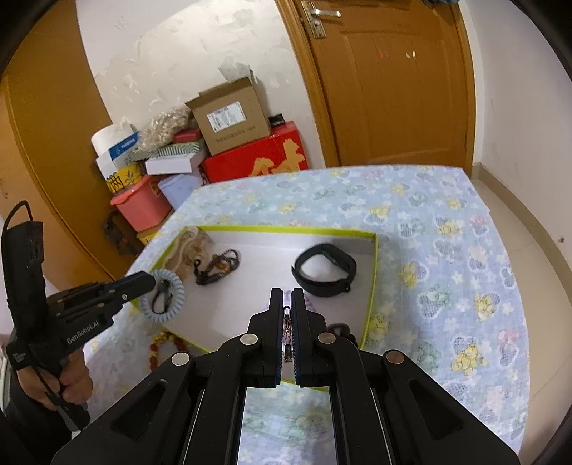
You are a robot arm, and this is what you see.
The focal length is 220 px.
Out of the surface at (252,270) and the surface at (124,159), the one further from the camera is the surface at (124,159).
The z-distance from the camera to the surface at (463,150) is 84 cm.
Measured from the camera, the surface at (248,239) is 28 cm away.
